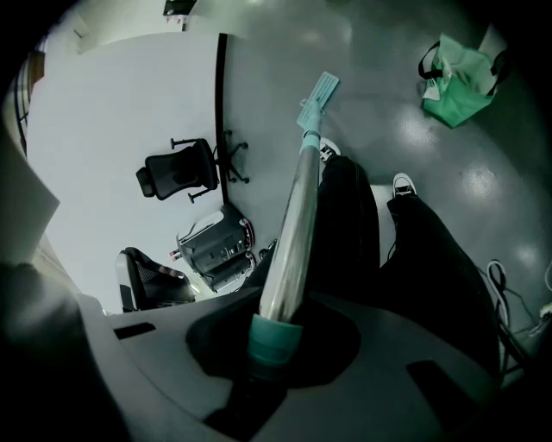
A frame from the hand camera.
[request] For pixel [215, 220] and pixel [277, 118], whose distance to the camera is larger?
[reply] pixel [215, 220]
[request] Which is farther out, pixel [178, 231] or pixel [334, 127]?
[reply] pixel [178, 231]
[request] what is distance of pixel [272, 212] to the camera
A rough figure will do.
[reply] 1.4 m
